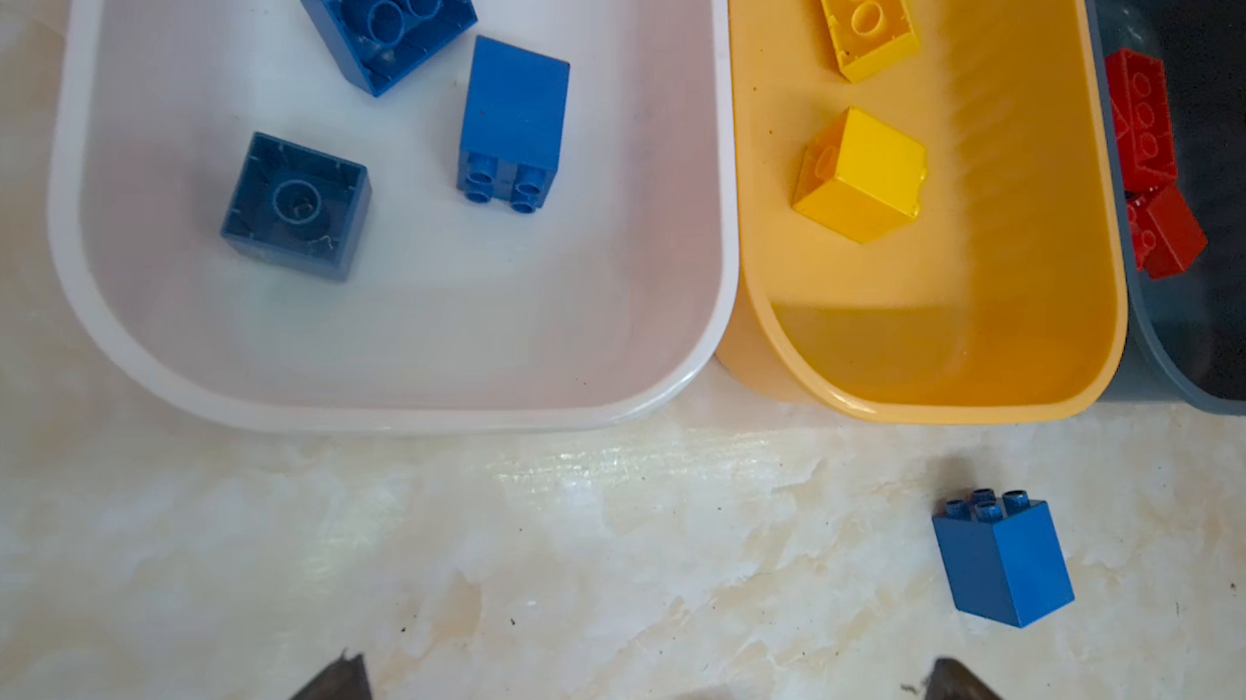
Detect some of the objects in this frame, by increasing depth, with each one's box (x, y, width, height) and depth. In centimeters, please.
blue toy block: [221, 133, 147, 148]; 18.4 cm
blue toy block: [457, 36, 113, 177]; 19.4 cm
blue toy block: [934, 489, 140, 139]; 23.4 cm
yellow toy block: [792, 108, 134, 135]; 23.5 cm
red toy block: [1106, 49, 71, 146]; 31.5 cm
red toy block: [1129, 185, 78, 95]; 31.8 cm

